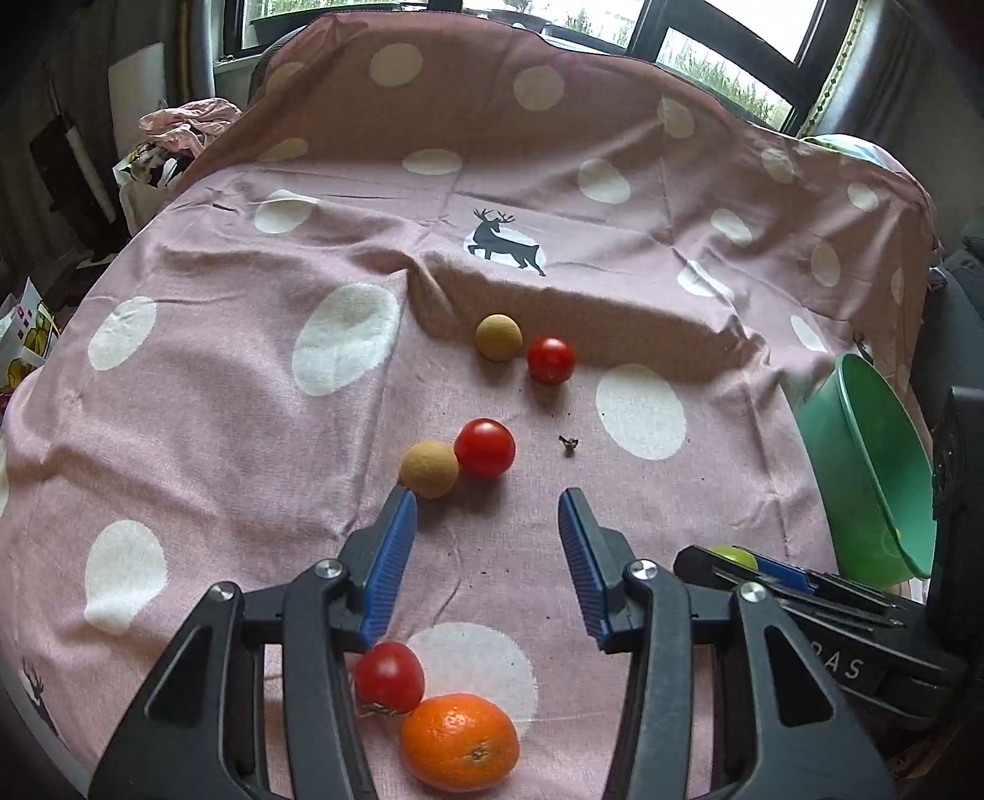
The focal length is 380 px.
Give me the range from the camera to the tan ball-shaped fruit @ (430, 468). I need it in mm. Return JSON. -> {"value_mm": 158}
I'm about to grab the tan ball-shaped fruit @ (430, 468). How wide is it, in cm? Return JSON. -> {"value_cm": 2.7}
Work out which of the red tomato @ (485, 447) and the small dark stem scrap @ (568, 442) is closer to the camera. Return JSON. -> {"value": "red tomato"}
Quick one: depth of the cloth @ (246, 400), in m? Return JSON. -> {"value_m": 0.169}
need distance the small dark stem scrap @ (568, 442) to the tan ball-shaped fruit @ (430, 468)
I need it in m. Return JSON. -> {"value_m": 0.080}
